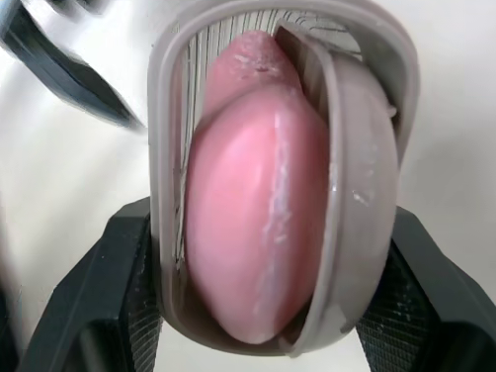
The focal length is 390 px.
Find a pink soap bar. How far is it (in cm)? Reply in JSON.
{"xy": [256, 197], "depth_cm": 5.5}
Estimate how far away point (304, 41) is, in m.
0.065
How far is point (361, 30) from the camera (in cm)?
6.3
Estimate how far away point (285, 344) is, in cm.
6.3
